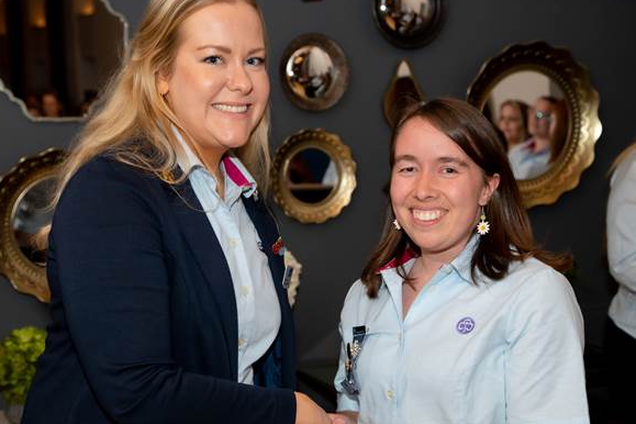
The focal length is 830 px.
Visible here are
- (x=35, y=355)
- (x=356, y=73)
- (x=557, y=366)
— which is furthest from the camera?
(x=356, y=73)

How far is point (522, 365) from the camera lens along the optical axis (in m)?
1.52

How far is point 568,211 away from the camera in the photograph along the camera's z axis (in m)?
4.04

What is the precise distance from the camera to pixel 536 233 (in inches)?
159

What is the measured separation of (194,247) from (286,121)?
6.94ft

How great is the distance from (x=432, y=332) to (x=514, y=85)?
2.46 meters

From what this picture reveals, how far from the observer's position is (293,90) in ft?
11.5

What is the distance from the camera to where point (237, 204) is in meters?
1.77

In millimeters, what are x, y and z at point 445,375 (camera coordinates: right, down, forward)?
(243, 311, 1577)

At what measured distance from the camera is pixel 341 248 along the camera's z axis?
3687 mm

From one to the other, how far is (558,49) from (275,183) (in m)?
1.50

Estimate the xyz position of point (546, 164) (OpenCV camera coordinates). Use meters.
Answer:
(1.09, -0.23, 3.95)

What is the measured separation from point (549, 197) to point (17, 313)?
2.44 m

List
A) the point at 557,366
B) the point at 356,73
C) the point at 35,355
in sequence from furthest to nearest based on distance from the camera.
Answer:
1. the point at 356,73
2. the point at 35,355
3. the point at 557,366

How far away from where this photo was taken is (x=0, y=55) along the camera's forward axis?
312 cm

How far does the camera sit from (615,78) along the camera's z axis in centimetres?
411

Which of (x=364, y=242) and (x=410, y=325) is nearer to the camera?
(x=410, y=325)

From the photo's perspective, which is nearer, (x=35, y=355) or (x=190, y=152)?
(x=190, y=152)

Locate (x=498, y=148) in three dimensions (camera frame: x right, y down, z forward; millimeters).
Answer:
(368, -129, 1691)

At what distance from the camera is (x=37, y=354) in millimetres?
2871

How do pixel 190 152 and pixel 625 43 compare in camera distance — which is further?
pixel 625 43

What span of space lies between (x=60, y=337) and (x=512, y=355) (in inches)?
32.5

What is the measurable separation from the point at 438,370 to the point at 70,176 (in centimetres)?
78
